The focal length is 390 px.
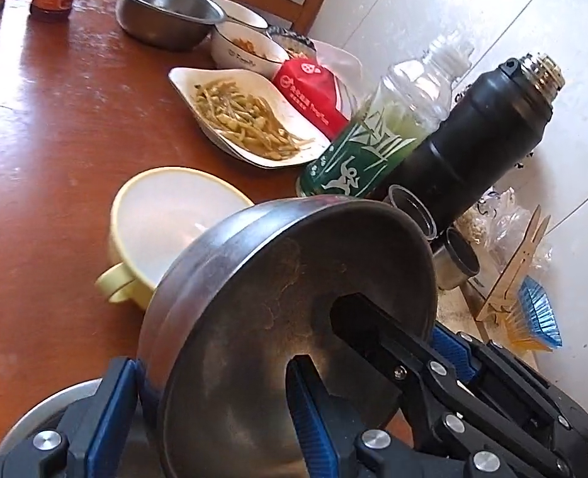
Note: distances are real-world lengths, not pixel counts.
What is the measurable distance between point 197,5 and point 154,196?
414mm

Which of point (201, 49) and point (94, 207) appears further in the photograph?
point (201, 49)

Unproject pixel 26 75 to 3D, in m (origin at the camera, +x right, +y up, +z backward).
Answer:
(-0.258, 0.174, -0.296)

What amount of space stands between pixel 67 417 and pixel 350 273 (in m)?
0.117

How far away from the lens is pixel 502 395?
144mm

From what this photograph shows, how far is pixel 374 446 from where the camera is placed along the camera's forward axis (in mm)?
76

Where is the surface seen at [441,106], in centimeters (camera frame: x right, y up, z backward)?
(13.3, 11.6, -31.0)

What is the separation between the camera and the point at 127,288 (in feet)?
0.666

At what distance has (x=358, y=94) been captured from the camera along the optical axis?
1.475ft

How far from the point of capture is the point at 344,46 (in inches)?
43.87

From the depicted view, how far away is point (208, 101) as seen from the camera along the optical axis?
39.8cm

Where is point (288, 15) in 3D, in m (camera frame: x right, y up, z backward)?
(0.016, 0.755, -1.156)

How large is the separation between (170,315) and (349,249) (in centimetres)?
8.0

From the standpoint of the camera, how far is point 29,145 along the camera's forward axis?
0.252m

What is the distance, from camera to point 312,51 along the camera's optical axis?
0.666 m

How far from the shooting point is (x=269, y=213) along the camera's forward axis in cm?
10.5

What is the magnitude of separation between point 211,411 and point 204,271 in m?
0.063

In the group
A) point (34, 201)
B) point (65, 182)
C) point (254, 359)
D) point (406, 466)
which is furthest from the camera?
point (65, 182)

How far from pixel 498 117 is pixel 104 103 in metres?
0.409

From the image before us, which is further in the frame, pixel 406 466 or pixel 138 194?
pixel 138 194

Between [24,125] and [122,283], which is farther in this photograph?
[24,125]

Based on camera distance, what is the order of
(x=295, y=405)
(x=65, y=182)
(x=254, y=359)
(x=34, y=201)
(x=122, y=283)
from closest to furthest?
(x=295, y=405), (x=254, y=359), (x=122, y=283), (x=34, y=201), (x=65, y=182)

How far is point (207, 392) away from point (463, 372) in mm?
109
